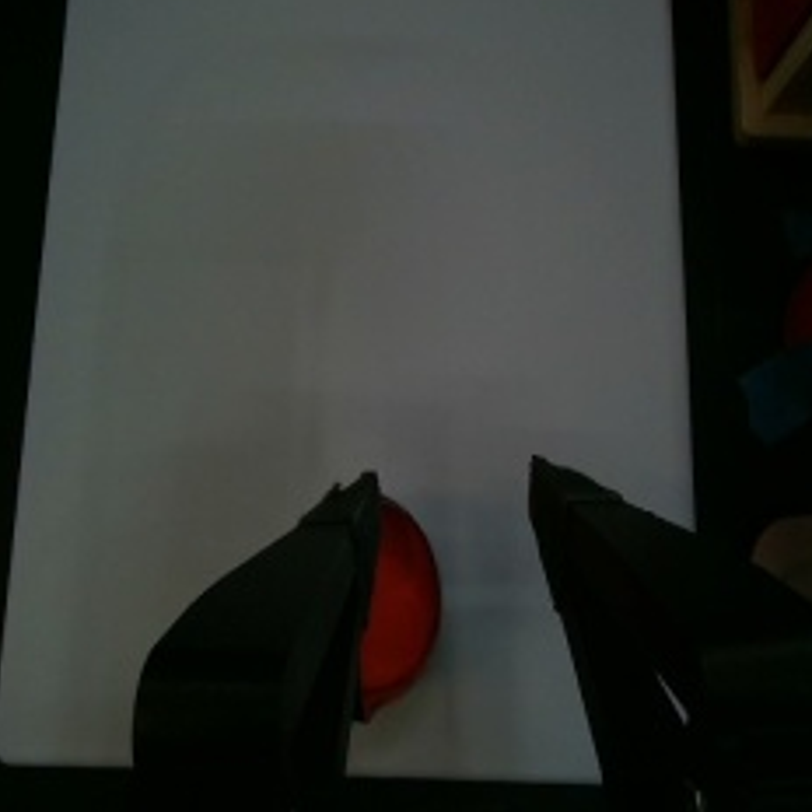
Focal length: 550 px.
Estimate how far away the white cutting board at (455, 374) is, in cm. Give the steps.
Physical span: about 27.4 cm
Endpoints: (33, 358), (683, 384)
Apparent span = sqrt((683 - 33)^2 + (384 - 358)^2) = 651 px
Depth = focal length * physical span / apparent span = 550 * 27.4 / 651 = 23.1 cm
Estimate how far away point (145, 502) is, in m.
0.221
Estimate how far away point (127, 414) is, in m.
0.226
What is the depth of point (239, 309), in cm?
23.2
